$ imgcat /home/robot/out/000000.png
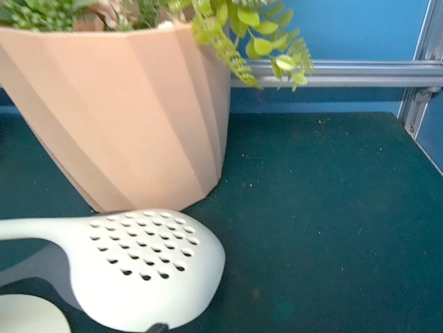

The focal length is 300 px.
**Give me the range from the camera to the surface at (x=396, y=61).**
About 16.3in

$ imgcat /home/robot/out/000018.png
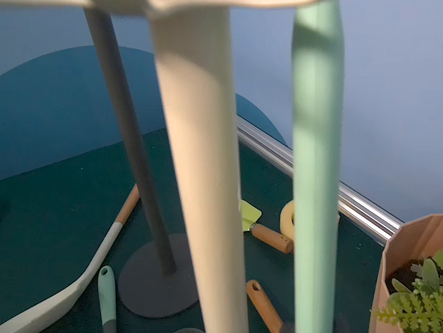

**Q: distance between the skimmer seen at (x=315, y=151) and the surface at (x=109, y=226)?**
About 23.2in

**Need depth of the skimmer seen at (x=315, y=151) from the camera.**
About 2.4in

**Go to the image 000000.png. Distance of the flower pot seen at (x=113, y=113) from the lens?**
About 10.2in

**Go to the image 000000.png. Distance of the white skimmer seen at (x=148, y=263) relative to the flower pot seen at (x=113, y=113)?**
About 4.3in

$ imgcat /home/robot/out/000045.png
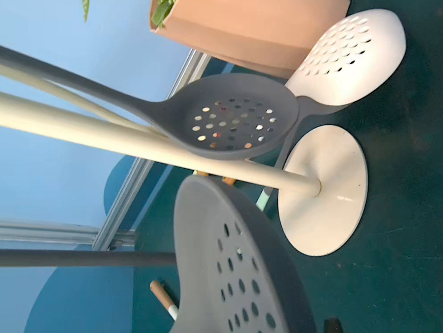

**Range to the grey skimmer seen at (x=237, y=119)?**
About 9.5in

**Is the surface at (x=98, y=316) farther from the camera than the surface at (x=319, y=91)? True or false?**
True

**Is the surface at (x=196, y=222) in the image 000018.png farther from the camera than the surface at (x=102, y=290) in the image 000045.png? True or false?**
False

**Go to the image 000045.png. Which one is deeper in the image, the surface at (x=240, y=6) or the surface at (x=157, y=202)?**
The surface at (x=157, y=202)

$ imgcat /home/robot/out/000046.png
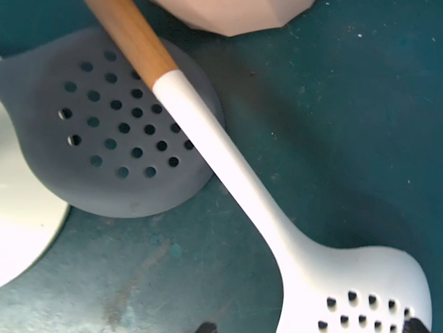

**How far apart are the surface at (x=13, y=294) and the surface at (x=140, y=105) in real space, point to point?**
About 5.3in

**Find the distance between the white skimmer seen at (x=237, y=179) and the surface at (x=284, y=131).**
About 3.0in

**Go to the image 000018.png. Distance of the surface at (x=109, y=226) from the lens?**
About 23.7in

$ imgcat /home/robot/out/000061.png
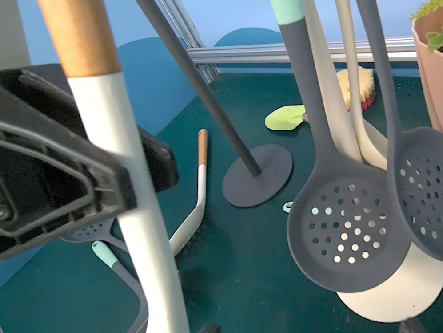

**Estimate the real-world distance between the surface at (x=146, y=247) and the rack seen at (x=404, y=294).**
About 11.8in

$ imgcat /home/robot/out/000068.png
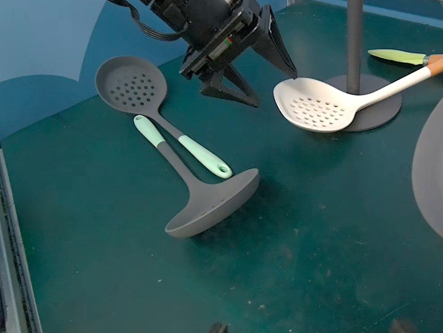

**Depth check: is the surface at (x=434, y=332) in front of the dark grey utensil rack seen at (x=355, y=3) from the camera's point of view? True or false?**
True

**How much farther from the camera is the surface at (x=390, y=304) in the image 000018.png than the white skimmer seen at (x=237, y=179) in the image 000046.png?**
3.2in

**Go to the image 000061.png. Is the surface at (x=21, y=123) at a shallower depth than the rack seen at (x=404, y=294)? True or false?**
True

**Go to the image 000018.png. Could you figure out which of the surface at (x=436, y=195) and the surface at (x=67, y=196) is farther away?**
The surface at (x=67, y=196)

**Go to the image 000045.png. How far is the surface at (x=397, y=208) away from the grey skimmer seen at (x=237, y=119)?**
About 6.2in

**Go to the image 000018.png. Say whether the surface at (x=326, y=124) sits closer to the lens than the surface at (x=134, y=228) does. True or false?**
True

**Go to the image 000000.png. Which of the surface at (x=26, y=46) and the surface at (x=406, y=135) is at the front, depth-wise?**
The surface at (x=26, y=46)

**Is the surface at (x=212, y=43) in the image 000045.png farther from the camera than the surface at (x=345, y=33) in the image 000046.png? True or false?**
True

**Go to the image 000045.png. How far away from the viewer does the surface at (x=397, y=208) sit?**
About 9.3in

